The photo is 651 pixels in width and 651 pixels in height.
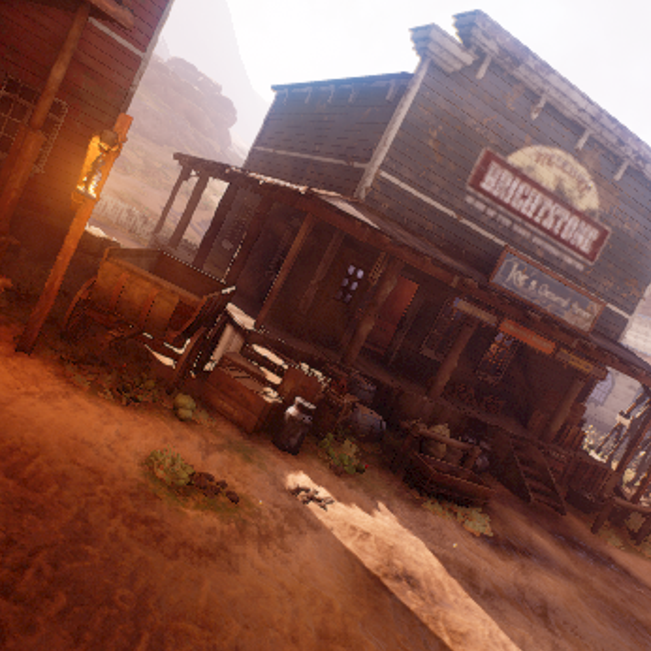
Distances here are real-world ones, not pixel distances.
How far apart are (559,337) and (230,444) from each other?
9.35m

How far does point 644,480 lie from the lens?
16474 mm

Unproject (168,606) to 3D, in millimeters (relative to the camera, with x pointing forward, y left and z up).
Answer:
(4589, 1220, -2136)

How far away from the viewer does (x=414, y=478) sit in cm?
1058

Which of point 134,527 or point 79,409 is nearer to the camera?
point 134,527

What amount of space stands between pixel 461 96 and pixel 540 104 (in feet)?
7.25

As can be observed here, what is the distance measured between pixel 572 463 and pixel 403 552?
33.7ft

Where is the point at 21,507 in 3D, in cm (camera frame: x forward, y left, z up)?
(473, 250, -148)

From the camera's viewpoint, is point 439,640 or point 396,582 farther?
point 396,582

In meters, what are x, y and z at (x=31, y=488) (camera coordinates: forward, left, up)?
(5.02, 2.57, -1.40)

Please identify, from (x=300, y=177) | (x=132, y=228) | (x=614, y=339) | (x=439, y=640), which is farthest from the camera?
(x=132, y=228)

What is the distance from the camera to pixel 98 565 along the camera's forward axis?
4592mm

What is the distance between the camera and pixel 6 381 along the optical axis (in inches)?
260

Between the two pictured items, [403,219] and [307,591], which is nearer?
[307,591]

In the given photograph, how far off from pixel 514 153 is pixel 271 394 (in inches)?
368

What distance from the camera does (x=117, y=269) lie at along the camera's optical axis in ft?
25.4

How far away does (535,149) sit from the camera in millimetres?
15257

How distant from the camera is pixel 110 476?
5.86 metres

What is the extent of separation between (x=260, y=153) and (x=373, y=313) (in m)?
9.25

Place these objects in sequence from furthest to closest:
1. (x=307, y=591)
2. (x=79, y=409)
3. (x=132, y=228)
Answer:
(x=132, y=228) → (x=79, y=409) → (x=307, y=591)

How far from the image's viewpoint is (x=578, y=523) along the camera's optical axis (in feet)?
46.4

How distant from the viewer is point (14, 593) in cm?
388

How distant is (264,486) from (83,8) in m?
7.27
